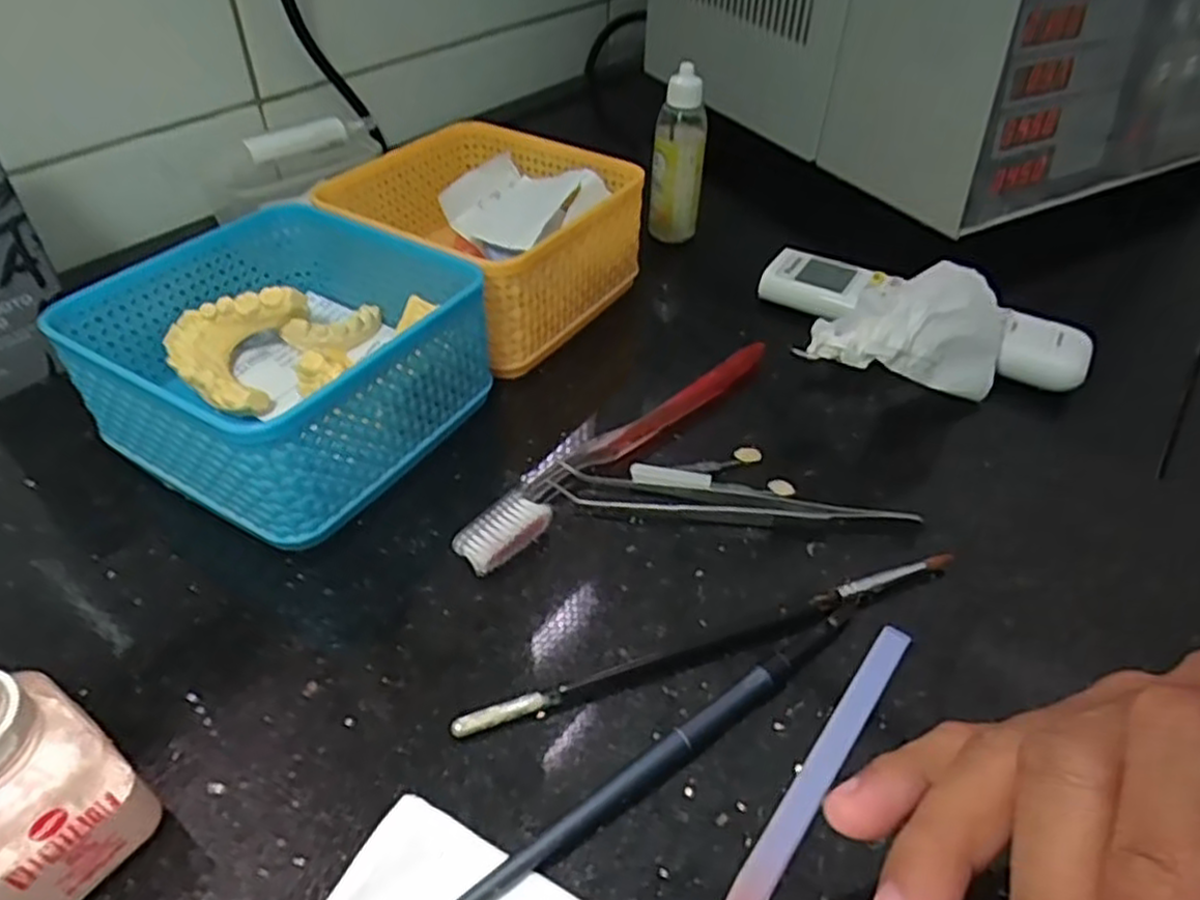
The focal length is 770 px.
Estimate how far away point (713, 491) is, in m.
0.304
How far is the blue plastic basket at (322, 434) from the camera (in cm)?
33.0
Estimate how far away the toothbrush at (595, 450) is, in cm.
33.3
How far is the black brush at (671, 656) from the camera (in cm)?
26.4
